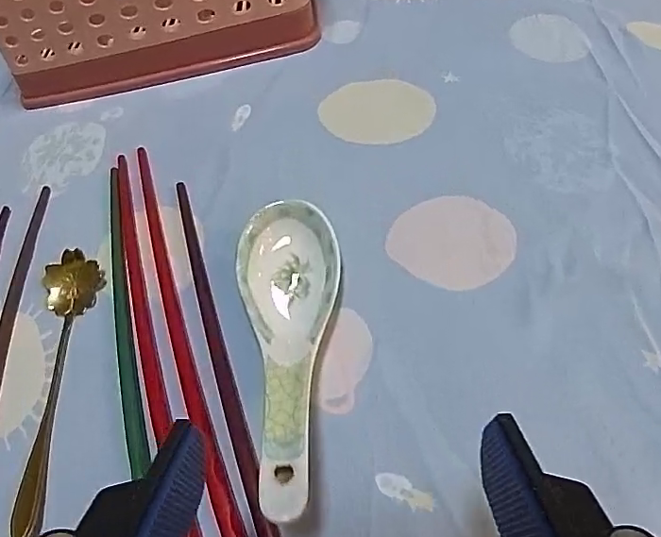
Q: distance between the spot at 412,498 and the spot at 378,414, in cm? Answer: I'd say 3.0 centimetres.
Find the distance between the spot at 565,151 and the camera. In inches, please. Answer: About 9.3 inches from the camera.
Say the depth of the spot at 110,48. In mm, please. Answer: It's 285 millimetres away.
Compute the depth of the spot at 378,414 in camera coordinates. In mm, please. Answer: Looks like 182 millimetres.
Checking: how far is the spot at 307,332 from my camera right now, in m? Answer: Estimated at 0.197 metres.
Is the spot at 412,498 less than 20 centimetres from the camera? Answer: Yes.
